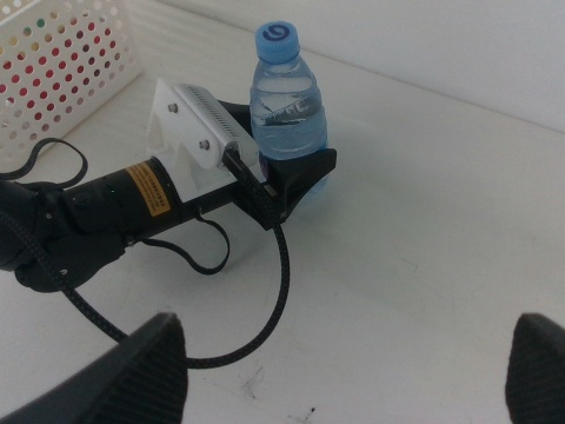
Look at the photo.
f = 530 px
Roughly how far is the spot at pixel <194, 198> from the spot at pixel <24, 317> in the actual scene? Tell me briefly.
Answer: ~186 mm
Depth-wise, the spot at pixel <65, 92> or the spot at pixel <331, 284>: which comes first? Tell me briefly.
Answer: The closer one is the spot at pixel <331, 284>.
How far back from the lens is the bottle? Tell me briefly.
Answer: About 408 mm.
